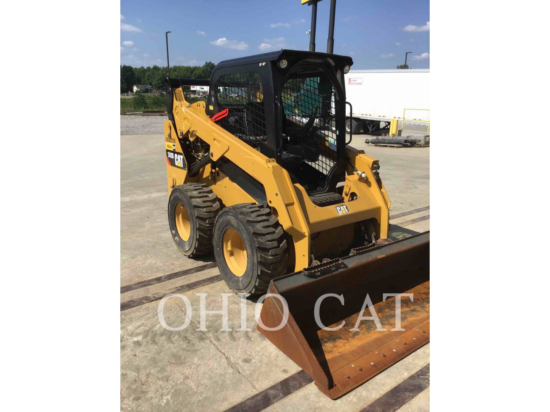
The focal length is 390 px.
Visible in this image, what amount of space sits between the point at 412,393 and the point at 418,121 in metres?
18.1

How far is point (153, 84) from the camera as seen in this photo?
66.6 m

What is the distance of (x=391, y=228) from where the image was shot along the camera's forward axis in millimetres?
6070

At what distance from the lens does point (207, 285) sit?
4148 millimetres

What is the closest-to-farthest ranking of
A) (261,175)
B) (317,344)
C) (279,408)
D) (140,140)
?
1. (279,408)
2. (317,344)
3. (261,175)
4. (140,140)

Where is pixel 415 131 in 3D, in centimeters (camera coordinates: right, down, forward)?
(684, -363, 1898)

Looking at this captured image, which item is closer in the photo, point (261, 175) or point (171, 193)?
point (261, 175)

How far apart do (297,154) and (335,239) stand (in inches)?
38.7

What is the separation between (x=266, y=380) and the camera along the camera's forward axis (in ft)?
9.12

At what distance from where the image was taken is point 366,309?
3.48 metres

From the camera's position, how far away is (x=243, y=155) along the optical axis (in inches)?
152

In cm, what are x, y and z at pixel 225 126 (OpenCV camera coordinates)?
(-58, -94, 463)

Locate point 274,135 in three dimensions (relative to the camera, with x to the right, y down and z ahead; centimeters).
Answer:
(-1, -69, 382)

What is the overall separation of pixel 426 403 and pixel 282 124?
105 inches

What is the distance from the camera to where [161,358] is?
3.01 m

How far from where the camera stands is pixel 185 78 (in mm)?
5328

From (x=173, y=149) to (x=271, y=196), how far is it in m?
2.31

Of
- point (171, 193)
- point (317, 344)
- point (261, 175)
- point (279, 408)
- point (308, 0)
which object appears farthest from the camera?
point (308, 0)

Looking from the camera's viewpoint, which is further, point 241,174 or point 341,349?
point 241,174

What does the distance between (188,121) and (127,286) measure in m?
2.06

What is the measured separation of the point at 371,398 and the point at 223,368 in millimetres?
1071

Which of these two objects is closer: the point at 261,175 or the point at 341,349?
the point at 341,349

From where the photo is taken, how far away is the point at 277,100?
3764 millimetres
